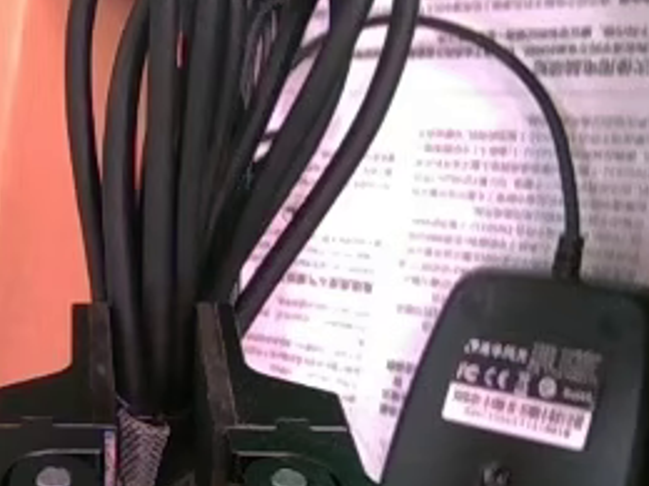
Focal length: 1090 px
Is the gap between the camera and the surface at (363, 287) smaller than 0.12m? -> no
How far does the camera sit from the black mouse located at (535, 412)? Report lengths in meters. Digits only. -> 0.232
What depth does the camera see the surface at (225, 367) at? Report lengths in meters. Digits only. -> 0.150
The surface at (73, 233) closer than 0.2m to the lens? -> no
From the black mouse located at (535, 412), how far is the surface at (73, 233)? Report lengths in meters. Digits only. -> 0.142
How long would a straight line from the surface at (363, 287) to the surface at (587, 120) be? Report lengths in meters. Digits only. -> 0.066
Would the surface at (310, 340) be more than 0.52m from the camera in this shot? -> no
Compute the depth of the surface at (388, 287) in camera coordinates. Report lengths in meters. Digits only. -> 0.286
